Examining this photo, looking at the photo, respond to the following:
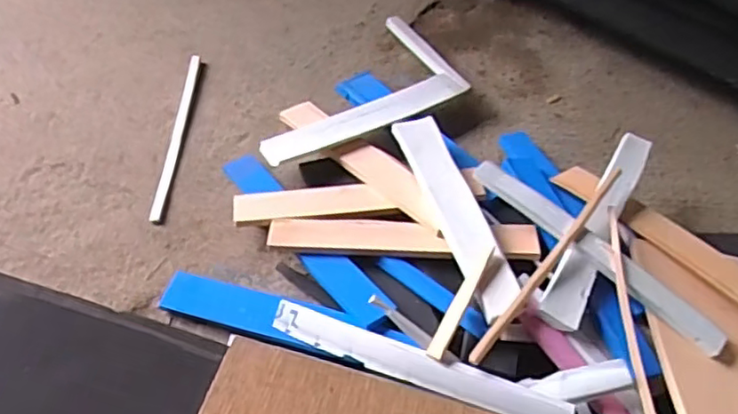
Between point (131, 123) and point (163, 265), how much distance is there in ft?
0.748

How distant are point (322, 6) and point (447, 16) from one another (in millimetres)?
198

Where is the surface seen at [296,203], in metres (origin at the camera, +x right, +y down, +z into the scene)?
(-0.082, -0.005, 0.708)

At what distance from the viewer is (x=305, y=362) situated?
0.550 metres

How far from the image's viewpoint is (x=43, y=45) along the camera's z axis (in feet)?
2.928

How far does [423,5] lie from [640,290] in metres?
0.585

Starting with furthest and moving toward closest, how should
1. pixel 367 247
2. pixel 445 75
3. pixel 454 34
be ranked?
pixel 454 34, pixel 445 75, pixel 367 247

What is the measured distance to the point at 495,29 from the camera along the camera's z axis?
3.201 feet

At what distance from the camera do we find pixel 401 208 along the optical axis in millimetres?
698

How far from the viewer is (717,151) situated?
2.753 feet

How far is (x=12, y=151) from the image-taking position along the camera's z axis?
2.510 ft

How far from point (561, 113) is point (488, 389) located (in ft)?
1.512

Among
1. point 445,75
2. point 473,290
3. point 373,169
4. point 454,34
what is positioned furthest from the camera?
point 454,34

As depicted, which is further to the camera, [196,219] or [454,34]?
[454,34]

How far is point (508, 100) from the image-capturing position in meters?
0.882

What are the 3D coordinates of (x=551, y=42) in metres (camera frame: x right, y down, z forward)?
(0.281, -0.254, 0.960)

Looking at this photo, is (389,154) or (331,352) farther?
(389,154)

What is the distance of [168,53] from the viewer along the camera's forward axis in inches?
34.94

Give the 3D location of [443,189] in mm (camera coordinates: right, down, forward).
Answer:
(81, -19, 677)

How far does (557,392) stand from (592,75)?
53.7 cm

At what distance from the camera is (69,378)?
53.4 cm

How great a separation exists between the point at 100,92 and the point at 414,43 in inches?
17.54

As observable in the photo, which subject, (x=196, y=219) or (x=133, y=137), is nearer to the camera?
(x=196, y=219)
